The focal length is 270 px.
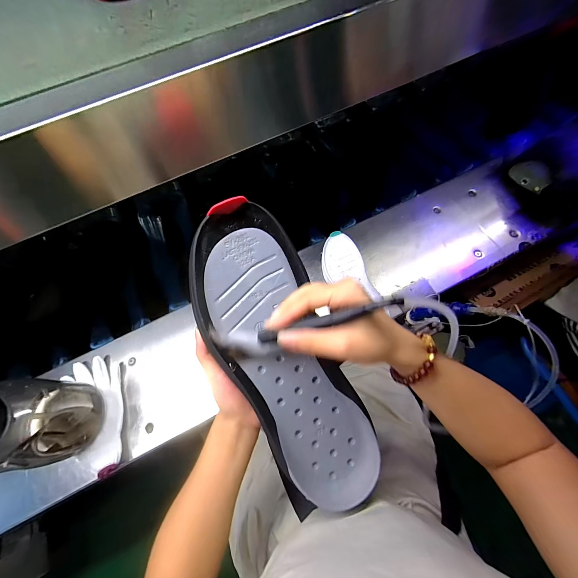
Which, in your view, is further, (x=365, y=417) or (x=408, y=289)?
(x=408, y=289)

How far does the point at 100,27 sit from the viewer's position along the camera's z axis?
273 mm

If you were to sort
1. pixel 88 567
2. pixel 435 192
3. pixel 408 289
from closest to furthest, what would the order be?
1. pixel 408 289
2. pixel 435 192
3. pixel 88 567

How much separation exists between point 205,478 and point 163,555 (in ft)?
0.249

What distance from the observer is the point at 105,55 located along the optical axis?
254 millimetres

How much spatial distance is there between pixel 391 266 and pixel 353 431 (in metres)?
0.400

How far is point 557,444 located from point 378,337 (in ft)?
0.671

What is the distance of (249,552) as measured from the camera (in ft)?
1.317

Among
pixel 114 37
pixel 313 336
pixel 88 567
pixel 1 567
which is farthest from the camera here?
pixel 88 567

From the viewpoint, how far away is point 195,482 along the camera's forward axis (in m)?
0.291

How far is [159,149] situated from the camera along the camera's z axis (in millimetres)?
592

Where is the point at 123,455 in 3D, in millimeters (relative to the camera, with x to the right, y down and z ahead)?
(-302, 304, 495)

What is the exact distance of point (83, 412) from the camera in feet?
1.564

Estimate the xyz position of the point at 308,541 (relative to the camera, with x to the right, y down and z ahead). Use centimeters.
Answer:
(1.8, 23.5, 25.3)

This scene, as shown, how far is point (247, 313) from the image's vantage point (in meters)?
0.286

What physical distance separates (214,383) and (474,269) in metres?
0.590

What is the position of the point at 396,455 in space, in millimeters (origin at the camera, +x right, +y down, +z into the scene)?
(156, 241, 393)

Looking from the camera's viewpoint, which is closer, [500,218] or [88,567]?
[500,218]

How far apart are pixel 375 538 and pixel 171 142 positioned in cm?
72.4

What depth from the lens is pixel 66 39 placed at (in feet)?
0.882

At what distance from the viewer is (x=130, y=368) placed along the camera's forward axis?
0.557 meters

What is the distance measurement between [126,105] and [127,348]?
478mm

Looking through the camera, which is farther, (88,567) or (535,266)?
(88,567)
